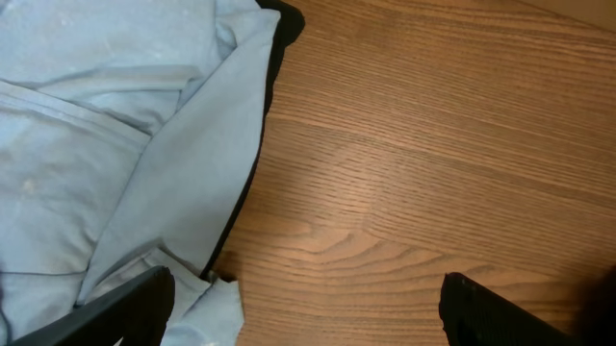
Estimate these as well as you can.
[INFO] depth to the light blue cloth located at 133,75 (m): 0.241
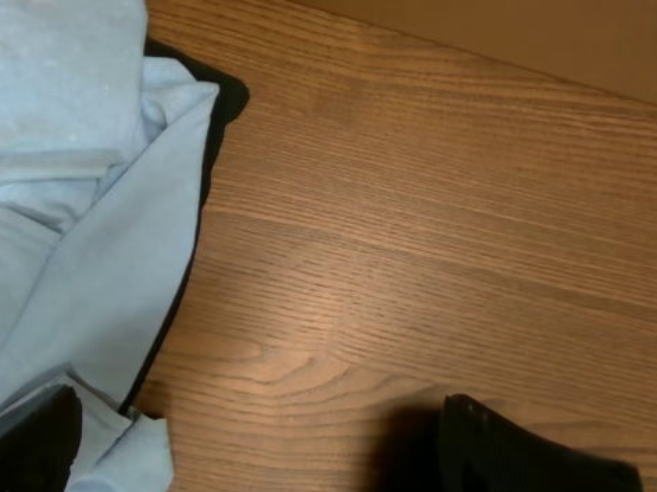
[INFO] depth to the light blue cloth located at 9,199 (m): 0.284
